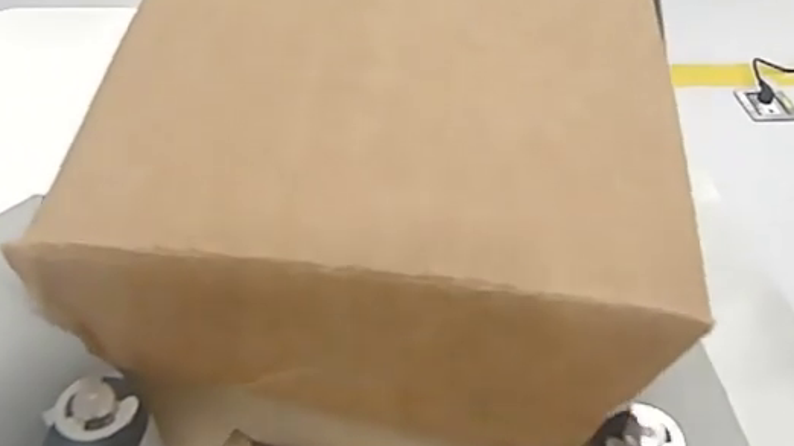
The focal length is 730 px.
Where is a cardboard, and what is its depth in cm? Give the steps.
Position in the image: (368, 192)
Edges: (64, 161), (702, 265)
Size in pixels = √((702 - 64)² + (265 - 161)²) = 646 px
Real size ≈ 7.2 cm
Distance = focal length × real size / size in pixels = 730 × 7.2 / 646 = 8.1 cm
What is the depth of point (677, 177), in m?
0.084
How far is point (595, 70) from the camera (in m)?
0.092
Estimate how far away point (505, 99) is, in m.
0.089
